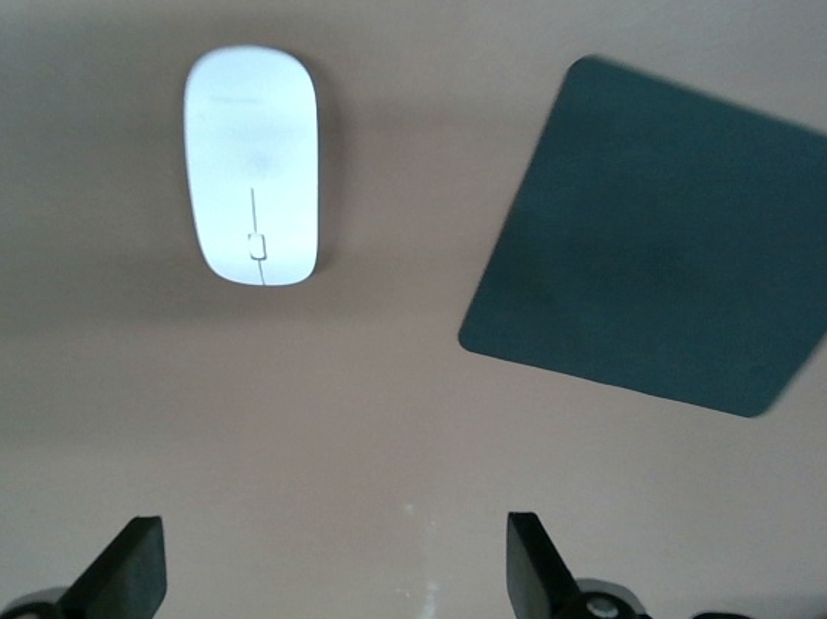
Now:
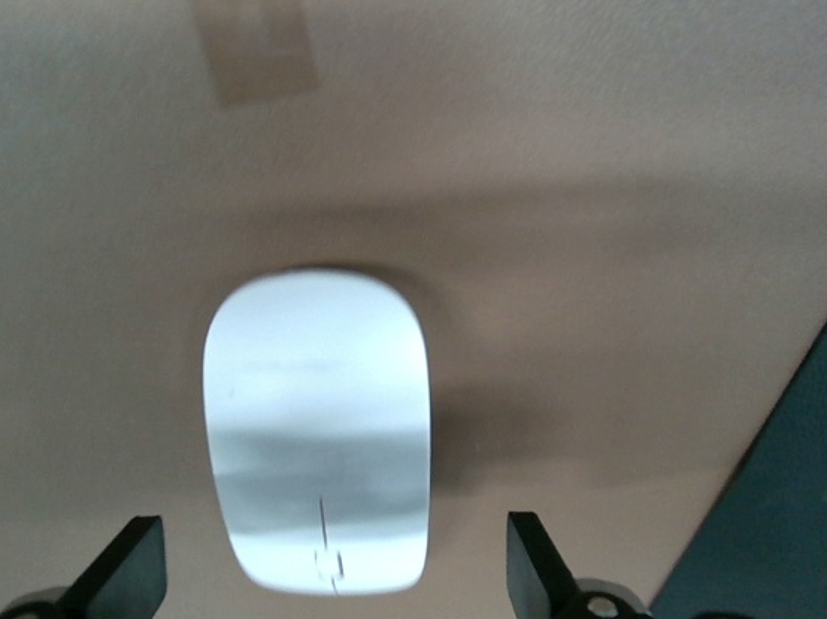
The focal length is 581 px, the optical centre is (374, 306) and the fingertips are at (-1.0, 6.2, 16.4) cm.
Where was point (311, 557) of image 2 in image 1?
[246, 237]
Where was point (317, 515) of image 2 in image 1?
[250, 203]
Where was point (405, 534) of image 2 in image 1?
[303, 226]
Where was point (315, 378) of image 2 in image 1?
[251, 108]
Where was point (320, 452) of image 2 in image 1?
[253, 156]
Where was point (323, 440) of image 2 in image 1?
[255, 148]
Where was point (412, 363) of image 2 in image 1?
[307, 103]
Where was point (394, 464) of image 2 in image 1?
[296, 169]
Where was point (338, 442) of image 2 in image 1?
[264, 149]
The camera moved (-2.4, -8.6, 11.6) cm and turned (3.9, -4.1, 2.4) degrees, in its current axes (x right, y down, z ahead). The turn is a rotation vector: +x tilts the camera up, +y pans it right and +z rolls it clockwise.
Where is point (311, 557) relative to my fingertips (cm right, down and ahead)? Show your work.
In image 1: (246, 237)
Lens distortion: small
With the camera's turn undone = (246, 237) rotated by (-3.9, 4.1, -2.4) degrees = (288, 282)
Shift in y = 282 − 557 = -275 px
Pixels from centre = 282 − 306 = -24 px
Depth = (focal length × move down − pixels from centre × move ahead) / shift = (581 × (-8.6) − (-24) × 11.6) / (-275) = (-4996.6 − (-278.4)) / (-275) = -4718.2 / (-275) = 17.2 cm
Right of the camera = (x − centre x) × depth / focal length = (311 − 374) × 17.2 / 581 = -1.9 cm
Down from the camera = (y − centre y) × depth / focal length = (557 − 306) × 17.2 / 581 = 7.4 cm
Offset = (right, down, depth) − fingertips = (-1.9, 7.4, 17.2) − (-1.0, 6.2, 16.4) = (-0.9, 1.2, 0.8) cm
Would the fingertips close on that exact spot? maybe
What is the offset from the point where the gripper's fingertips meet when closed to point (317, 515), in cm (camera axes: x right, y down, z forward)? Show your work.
In image 1: (250, 203)
Lens distortion: small
With the camera's turn undone = (250, 203) rotated by (-3.9, 4.1, -2.4) degrees = (291, 249)
Shift in y = 249 − 515 = -266 px
Pixels from centre = 249 − 306 = -57 px
Depth = (focal length × move down − pixels from centre × move ahead) / shift = (581 × (-8.6) − (-57) × 11.6) / (-266) = (-4996.6 − (-661.2)) / (-266) = -4335.4 / (-266) = 16.3 cm
Right of the camera = (x − centre x) × depth / focal length = (317 − 374) × 16.3 / 581 = -1.6 cm
Down from the camera = (y − centre y) × depth / focal length = (515 − 306) × 16.3 / 581 = 5.9 cm
Offset = (right, down, depth) − fingertips = (-1.6, 5.9, 16.3) − (-1.0, 6.2, 16.4) = (-0.6, -0.3, -0.1) cm
Would the fingertips close on that exact spot? yes
